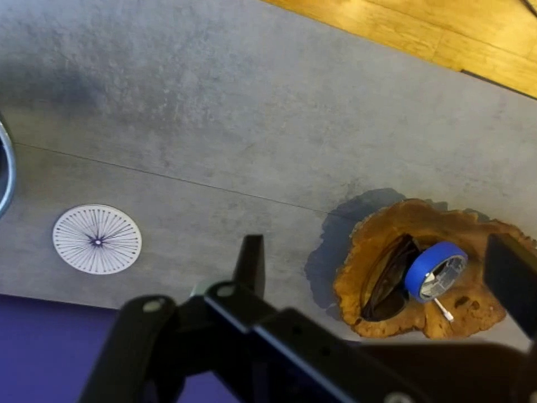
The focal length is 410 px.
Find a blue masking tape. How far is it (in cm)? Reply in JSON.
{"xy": [444, 253], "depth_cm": 55.6}
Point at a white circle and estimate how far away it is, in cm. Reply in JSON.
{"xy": [96, 233], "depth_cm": 52.1}
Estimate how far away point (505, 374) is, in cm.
8.5
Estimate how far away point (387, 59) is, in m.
0.477
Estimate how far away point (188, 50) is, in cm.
44.2
